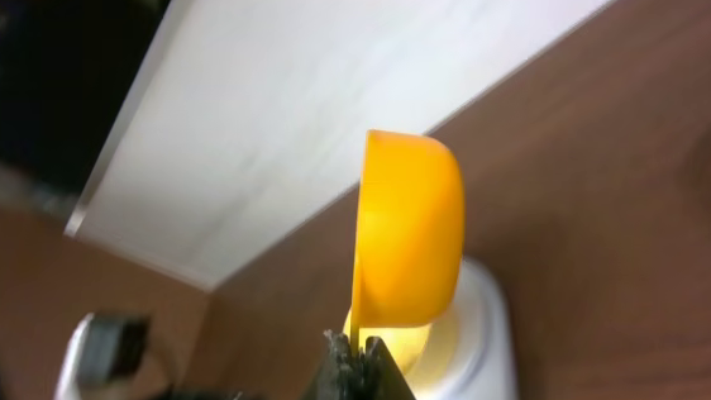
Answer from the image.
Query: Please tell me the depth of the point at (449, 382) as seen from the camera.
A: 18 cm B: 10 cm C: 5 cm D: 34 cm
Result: D
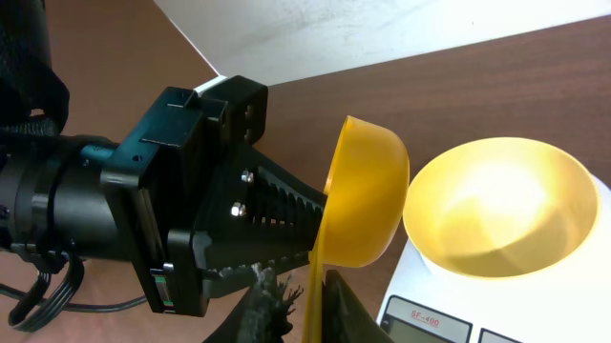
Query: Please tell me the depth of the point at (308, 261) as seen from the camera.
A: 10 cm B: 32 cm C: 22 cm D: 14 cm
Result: D
